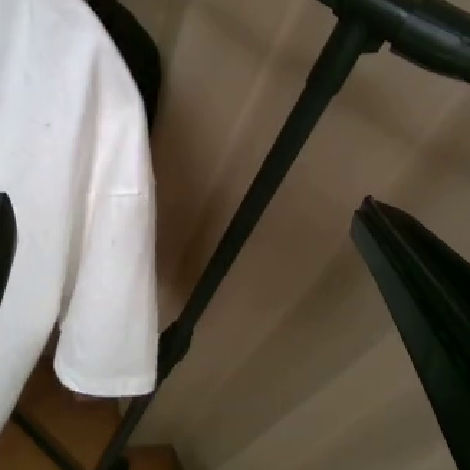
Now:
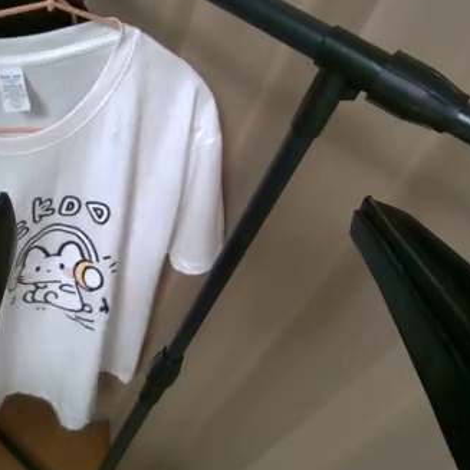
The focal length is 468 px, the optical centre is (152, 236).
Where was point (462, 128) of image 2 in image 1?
out of view
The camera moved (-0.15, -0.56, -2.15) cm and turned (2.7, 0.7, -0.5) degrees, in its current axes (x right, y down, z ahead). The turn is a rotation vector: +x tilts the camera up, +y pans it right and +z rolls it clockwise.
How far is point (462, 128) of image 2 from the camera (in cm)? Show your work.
Same point in image 1: out of view, so can't triangulate
Depth by eye ≈ 25.6 cm
